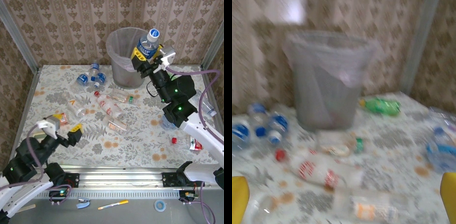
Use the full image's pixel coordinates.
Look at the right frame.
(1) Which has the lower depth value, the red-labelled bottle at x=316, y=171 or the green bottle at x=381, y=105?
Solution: the red-labelled bottle
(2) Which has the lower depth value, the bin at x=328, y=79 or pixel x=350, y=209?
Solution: pixel x=350, y=209
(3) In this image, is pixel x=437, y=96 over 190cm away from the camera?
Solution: no
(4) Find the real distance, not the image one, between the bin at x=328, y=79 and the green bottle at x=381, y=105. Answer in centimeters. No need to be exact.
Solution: 32cm
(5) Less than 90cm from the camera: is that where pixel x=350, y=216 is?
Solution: yes
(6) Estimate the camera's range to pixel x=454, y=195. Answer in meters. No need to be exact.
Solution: 0.08m
